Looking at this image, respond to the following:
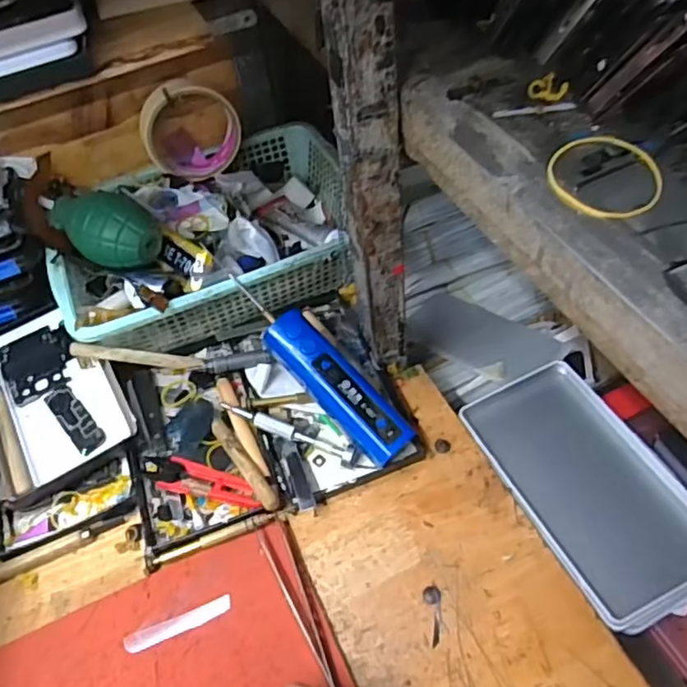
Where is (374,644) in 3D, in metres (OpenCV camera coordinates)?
(0.019, 0.182, 0.379)

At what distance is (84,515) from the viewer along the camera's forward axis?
451 mm

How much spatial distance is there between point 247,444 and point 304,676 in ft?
0.53

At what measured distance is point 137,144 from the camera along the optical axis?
57.1cm

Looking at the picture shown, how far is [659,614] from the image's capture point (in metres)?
0.38

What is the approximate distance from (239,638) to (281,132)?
1.466 feet

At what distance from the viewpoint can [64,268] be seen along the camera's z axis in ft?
1.71

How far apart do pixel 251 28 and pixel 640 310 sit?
450mm

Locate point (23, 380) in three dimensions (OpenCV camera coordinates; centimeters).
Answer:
(-26.0, 3.0, 50.8)

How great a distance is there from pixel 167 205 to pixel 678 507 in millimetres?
486

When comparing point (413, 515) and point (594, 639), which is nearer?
point (594, 639)

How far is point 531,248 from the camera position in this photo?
28.7cm

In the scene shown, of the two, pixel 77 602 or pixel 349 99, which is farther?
pixel 77 602

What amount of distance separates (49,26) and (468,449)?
0.41 m

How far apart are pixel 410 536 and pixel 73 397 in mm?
284

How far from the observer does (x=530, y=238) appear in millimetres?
284

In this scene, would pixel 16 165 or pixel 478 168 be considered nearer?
pixel 478 168

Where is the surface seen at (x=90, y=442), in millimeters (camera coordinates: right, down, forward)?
(-190, 75, 472)

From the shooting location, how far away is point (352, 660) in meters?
0.38

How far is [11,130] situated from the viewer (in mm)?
522

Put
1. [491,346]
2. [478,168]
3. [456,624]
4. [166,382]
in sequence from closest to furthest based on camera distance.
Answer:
1. [478,168]
2. [456,624]
3. [166,382]
4. [491,346]

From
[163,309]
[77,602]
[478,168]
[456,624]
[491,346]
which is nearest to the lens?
[478,168]

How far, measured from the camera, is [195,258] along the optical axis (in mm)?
524
